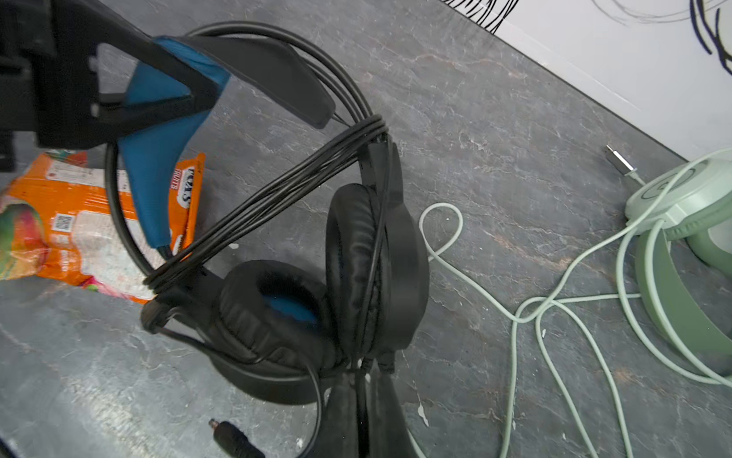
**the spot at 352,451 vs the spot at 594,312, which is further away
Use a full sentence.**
Between the spot at 594,312 and the spot at 352,451, the one that lies farther from the camera is the spot at 594,312.

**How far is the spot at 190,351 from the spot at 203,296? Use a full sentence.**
Measured in 3D, the distance from the spot at 190,351 to the spot at 203,296 is 9.1 centimeters.

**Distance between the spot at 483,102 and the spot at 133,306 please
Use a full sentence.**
The Euclidean distance from the spot at 483,102 to the spot at 133,306 measures 46.9 centimeters.

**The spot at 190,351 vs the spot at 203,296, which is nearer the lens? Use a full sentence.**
Between the spot at 190,351 and the spot at 203,296, the one more in the foreground is the spot at 203,296.

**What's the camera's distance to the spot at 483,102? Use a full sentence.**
The range from the camera to the spot at 483,102 is 42.4 centimeters.

